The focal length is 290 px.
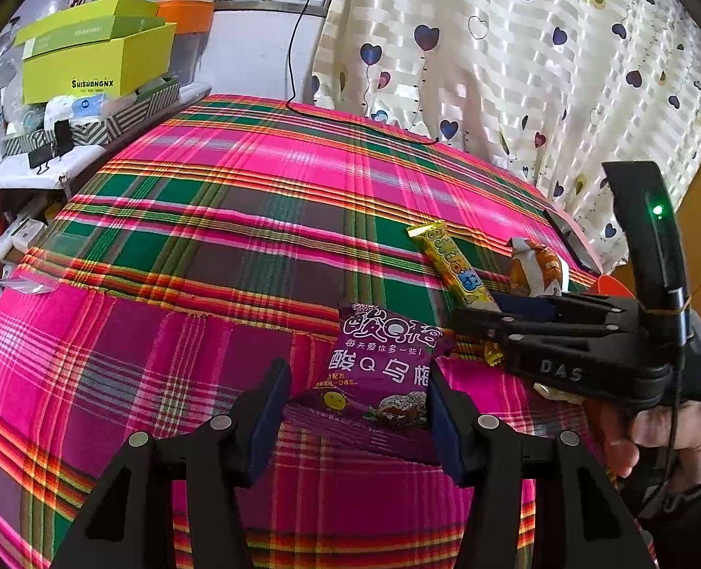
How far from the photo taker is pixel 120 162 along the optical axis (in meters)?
0.22

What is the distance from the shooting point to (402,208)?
28.6 centimetres

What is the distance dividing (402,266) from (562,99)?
72.1cm

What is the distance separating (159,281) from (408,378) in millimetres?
154

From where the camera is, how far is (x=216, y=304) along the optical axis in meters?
0.16

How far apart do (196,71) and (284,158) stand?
531mm

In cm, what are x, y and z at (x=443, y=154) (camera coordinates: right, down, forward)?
(17.0, -24.1, 48.0)

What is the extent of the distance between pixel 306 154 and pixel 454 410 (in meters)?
0.31

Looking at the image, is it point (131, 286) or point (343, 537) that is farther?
point (131, 286)

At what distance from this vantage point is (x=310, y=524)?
0.10 meters

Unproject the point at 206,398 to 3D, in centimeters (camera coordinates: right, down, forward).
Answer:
(-7.0, 5.5, 12.2)

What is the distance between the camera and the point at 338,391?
10.1 cm

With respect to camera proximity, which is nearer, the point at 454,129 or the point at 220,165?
the point at 220,165

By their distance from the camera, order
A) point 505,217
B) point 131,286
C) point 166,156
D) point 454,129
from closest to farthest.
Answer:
point 131,286, point 166,156, point 505,217, point 454,129

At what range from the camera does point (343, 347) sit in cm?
11.3

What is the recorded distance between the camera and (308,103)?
554 millimetres

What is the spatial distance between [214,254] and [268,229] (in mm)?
48

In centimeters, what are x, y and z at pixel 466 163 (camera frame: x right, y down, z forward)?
(22.2, -23.4, 49.4)

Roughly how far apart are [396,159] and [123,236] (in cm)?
34.5

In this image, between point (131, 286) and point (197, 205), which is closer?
point (131, 286)

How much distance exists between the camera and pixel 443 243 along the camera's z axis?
0.742 ft

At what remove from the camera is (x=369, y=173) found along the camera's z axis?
322 millimetres

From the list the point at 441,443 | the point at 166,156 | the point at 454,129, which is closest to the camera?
the point at 441,443
